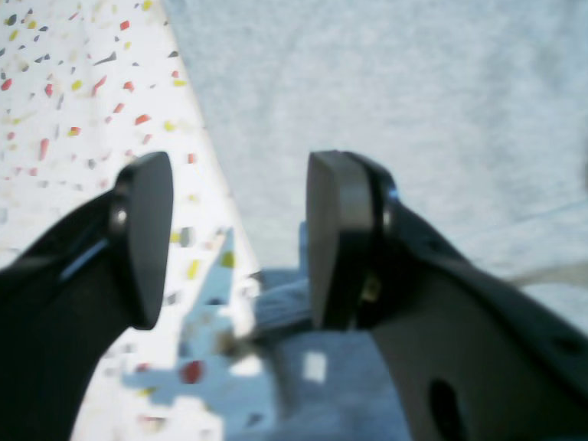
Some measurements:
Operator: i need the depth for pixel <106, 280>
Answer in millimeters.
Robot: I'd say 82 mm.
Operator: Which of pixel <265, 328> or pixel <185, 217> is the shorter distance from the camera?
Robot: Pixel <265, 328> is the nearer one.
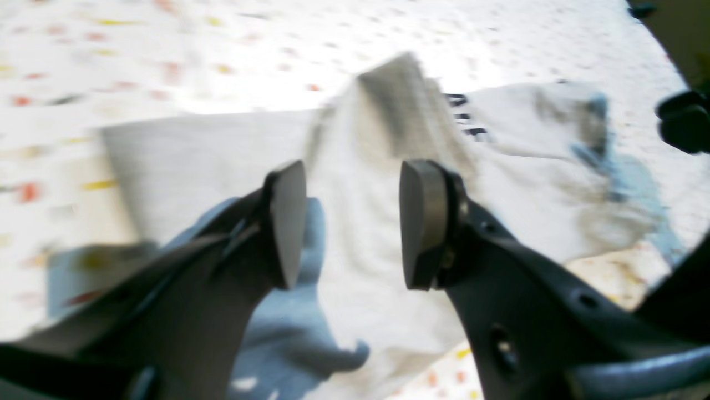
Operator: i need the depth for pixel <487, 96>
Answer in millimeters.
Robot: I'd say 311 mm.
Operator: Which of pixel <190, 40> or pixel <199, 341> is the shorter distance from the camera?
Robot: Pixel <199, 341> is the nearer one.
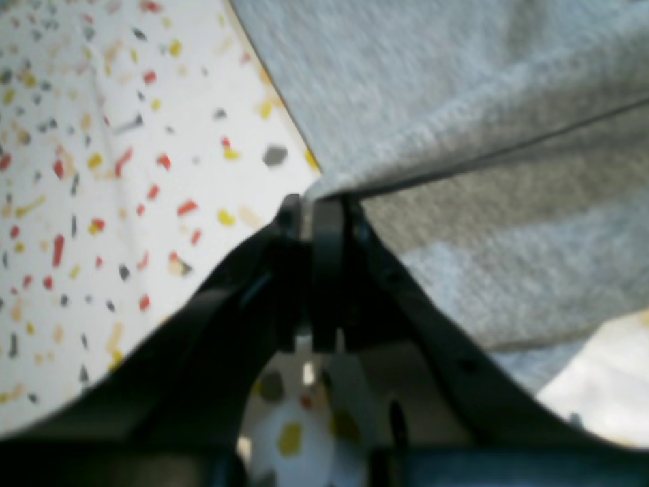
Operator: i need the depth for pixel <392, 53>
Answer in millimeters.
Robot: I'd say 177 mm.
Operator: Which of pixel <22, 275> or pixel <274, 96> is the shorter distance from the camera?
Robot: Pixel <274, 96> is the nearer one.
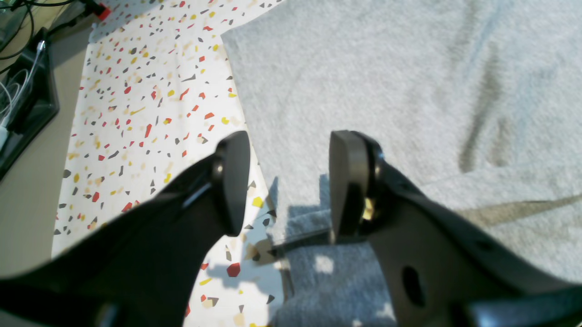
Operator: i need the depth for pixel <348, 158>
Answer in millimeters.
Robot: I'd say 86 mm.
Operator: Which of pixel <129, 192> or pixel <458, 268> is the shorter distance from the camera?
Robot: Pixel <458, 268> is the nearer one.
